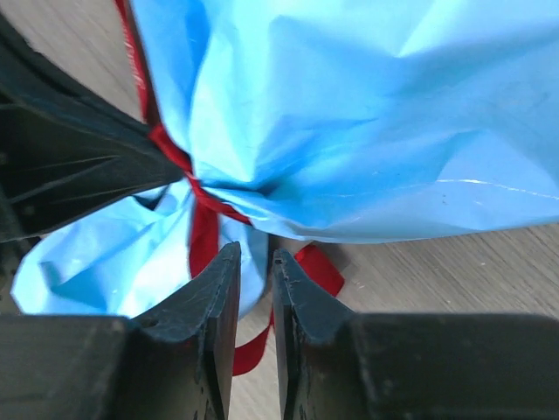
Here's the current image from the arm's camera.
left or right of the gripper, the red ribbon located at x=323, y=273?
Should be right.
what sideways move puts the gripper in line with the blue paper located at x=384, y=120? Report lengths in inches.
For the blue paper located at x=384, y=120: 1.8 inches to the right.
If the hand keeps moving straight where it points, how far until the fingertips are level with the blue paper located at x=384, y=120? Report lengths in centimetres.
Roughly 2.6 centimetres ahead of the tips.
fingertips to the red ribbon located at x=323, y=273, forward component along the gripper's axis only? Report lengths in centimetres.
Approximately 2.1 centimetres.
